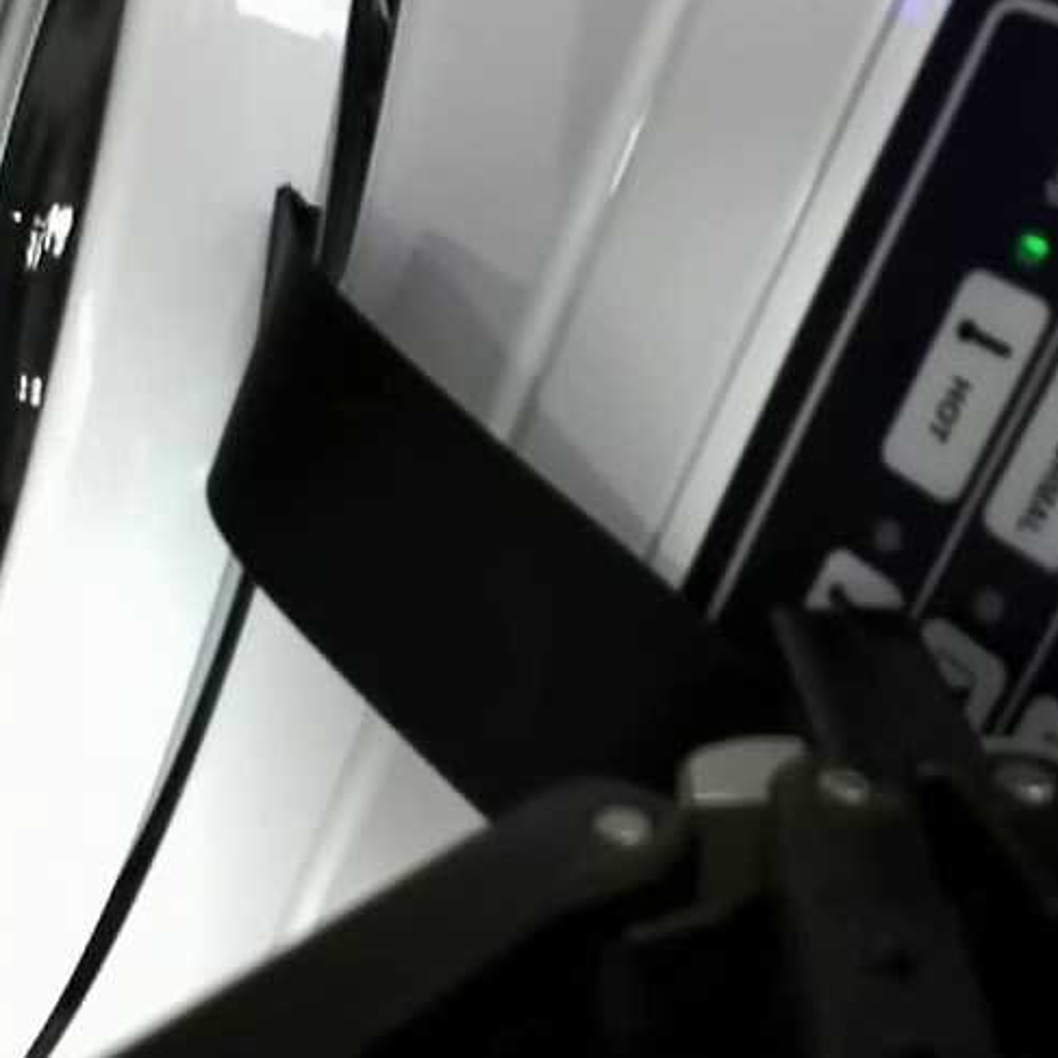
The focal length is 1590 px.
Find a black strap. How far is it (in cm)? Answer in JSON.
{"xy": [500, 626], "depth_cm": 20.4}
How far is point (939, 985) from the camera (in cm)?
9.5
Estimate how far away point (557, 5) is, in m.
0.304
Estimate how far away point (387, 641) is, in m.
0.213
